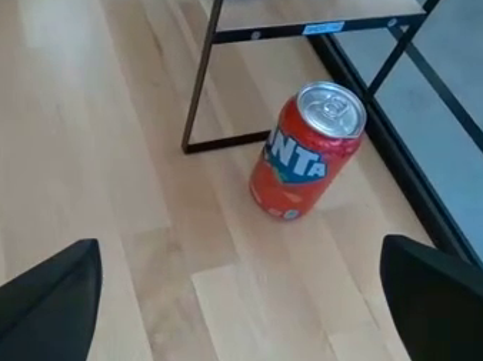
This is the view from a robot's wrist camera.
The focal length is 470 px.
<question>Is the orange Fanta can at [309, 150] left or right of the robot hand?</question>
<answer>right</answer>
<question>Along the viewing direction, how far away is the orange Fanta can at [309, 150]?</question>
<answer>approximately 345mm</answer>
